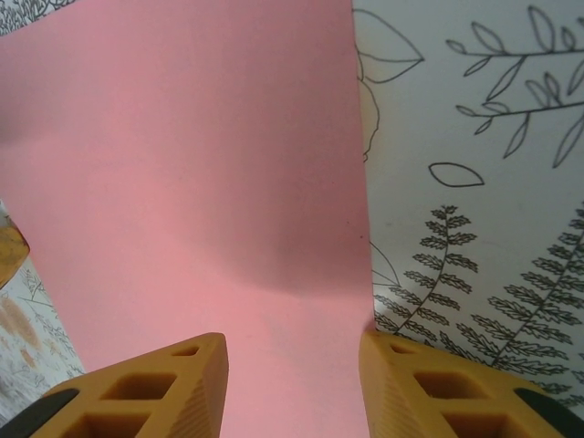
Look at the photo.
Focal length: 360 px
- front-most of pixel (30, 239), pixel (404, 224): Pixel (404, 224)
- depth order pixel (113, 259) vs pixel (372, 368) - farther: Pixel (113, 259)
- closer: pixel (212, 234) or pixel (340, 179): Pixel (340, 179)
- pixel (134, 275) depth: 14.1 centimeters
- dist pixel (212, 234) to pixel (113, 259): 6.4 centimeters
